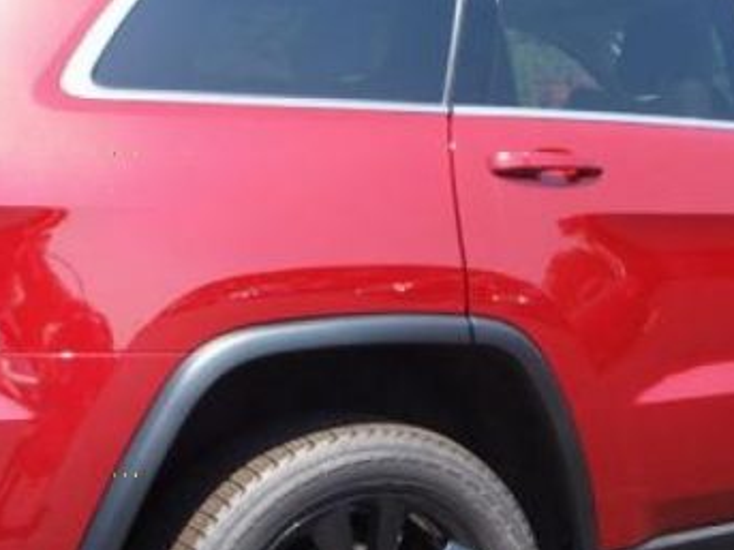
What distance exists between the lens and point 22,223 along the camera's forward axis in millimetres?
2336

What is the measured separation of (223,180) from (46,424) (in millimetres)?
500

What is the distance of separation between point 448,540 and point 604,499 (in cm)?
37

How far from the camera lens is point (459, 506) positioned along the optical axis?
2.68 m

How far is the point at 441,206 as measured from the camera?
267 cm

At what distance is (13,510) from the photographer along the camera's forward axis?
234cm

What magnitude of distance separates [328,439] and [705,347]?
0.89 meters

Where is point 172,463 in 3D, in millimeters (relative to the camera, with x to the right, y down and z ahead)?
(-346, 339, 2602)

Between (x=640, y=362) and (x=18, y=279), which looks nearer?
(x=18, y=279)

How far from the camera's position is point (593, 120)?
294 cm

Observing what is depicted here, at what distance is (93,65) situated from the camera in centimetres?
248

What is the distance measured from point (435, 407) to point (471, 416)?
0.28ft

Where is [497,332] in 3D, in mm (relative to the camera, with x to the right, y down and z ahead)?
(246, 109, 2678)

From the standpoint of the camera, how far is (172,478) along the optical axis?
260 cm

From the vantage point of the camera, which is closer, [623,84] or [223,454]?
[223,454]

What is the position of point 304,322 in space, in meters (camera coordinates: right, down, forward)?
(-0.11, 0.08, 2.52)

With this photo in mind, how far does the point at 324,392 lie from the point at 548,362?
44 cm

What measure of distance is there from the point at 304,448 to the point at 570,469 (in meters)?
0.57

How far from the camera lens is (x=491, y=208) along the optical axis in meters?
2.72

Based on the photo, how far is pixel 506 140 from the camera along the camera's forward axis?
278 cm
